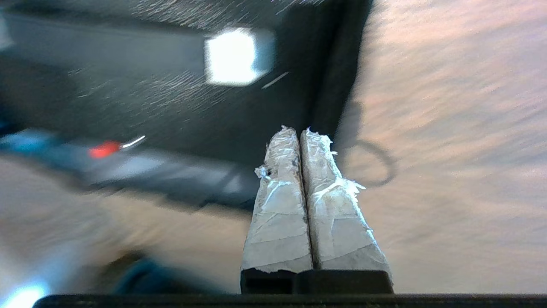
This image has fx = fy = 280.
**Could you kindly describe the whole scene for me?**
Two gripper fingers wrapped in worn, pale tape point up from the bottom of the photo. Behind them is a large, dark, blurry object with a bright white patch, and a small red spot can be seen towards the left. The right side shows a pale, brownish surface with a soft streaky pattern.

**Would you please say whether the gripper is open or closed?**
It looks closed.

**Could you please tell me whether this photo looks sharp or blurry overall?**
Most of the photo is quite blurry, though the gripper's fingers are fairly clear.

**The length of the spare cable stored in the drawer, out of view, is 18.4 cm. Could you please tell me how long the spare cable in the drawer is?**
The spare cable in the drawer is 18.4 cm long.

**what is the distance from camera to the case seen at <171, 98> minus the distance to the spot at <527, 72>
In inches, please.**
The depth gap between the spot at <527, 72> and the farther case seen at <171, 98> is 3.7 inches.

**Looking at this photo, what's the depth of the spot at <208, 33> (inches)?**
Looking through the camera, the spot at <208, 33> is about 11.6 inches away.

